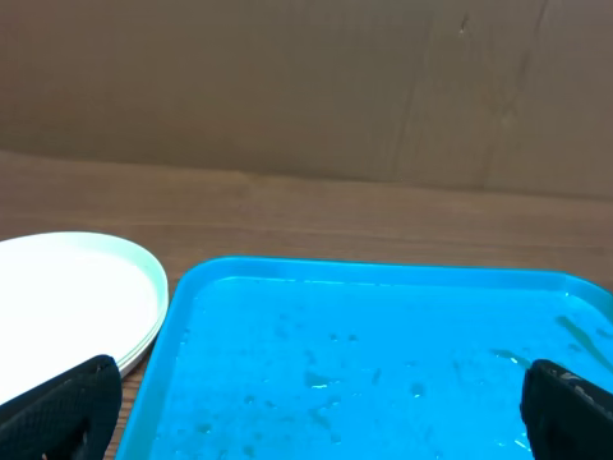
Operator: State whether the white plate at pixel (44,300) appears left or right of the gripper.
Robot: left
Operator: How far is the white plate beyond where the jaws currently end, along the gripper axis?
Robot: 7.8 in
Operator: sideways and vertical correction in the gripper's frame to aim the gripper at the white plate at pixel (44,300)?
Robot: left by 8.7 in / down by 4.8 in
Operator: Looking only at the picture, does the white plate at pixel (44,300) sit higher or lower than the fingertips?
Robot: higher
